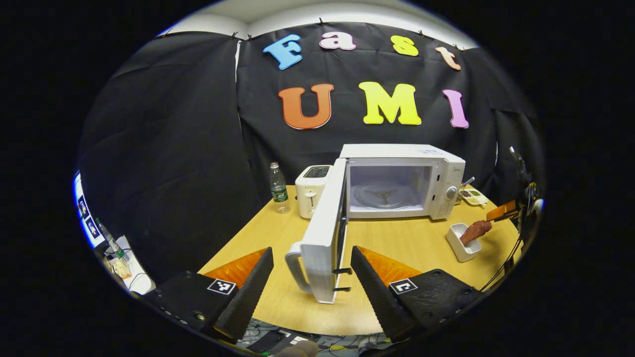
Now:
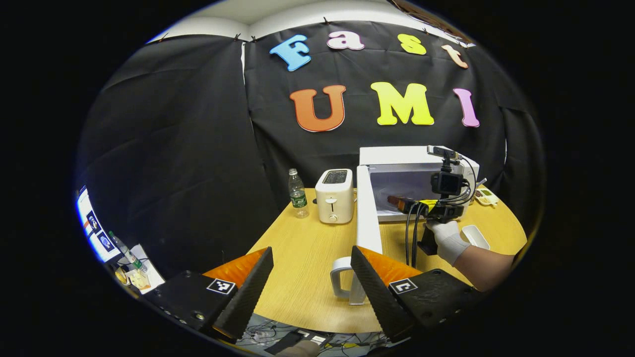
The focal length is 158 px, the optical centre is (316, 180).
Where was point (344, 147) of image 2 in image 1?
[329, 145]
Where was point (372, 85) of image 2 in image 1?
[360, 84]
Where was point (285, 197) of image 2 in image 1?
[268, 193]
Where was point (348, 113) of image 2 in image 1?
[334, 111]
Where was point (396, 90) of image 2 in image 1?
[384, 90]
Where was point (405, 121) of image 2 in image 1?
[391, 120]
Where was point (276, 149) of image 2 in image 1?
[262, 146]
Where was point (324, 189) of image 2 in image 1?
[304, 182]
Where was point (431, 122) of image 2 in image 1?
[419, 122]
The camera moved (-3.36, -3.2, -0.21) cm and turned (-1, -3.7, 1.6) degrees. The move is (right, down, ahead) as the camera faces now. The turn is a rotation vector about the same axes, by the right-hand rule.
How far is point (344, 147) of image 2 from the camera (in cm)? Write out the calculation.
Match in image 1: (329, 145)
Lens distortion: small
Without the rotation = (329, 145) rotated by (1, 3.7, -1.6) degrees = (338, 141)
Disparity in x = 338 - 344 = -6 px, too small to triangulate
Estimated depth ≈ 83.5 cm
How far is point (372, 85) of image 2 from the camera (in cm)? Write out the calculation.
Match in image 1: (360, 84)
Lens distortion: too large to triangulate
Estimated depth ≈ 68.1 cm
